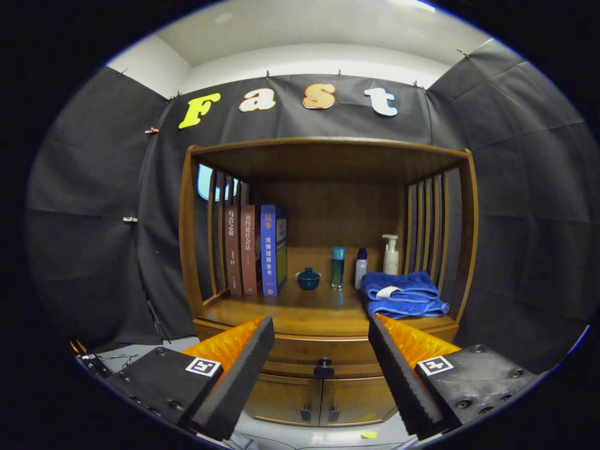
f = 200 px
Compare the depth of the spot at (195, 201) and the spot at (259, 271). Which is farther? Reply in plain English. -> Of the spot at (195, 201) and the spot at (259, 271), the more remote from the camera is the spot at (259, 271).
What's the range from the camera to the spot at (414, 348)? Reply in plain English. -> Looking through the camera, the spot at (414, 348) is about 7.5 cm away.
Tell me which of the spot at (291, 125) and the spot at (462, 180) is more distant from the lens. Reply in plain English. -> Between the spot at (291, 125) and the spot at (462, 180), the greater distance from the camera belongs to the spot at (291, 125).
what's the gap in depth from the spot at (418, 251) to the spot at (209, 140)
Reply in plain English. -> The distance from the camera to the spot at (209, 140) minus the distance to the spot at (418, 251) comes out to 46.6 cm.
